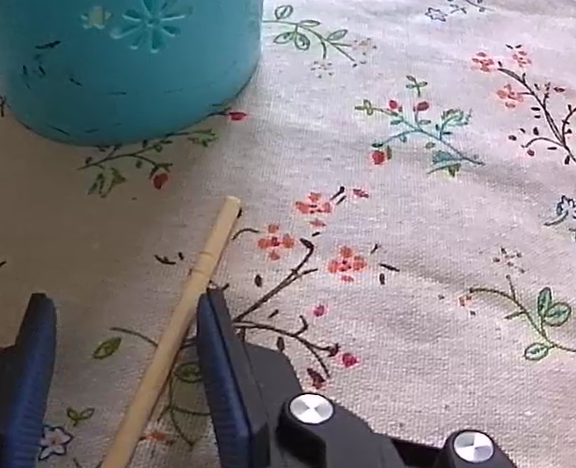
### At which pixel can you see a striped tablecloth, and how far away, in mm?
I can't find the striped tablecloth in this picture.

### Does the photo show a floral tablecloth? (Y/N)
Y.

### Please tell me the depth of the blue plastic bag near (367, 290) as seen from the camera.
There isn't a blue plastic bag in this view.

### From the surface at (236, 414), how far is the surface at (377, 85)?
My estimate is 131 millimeters.

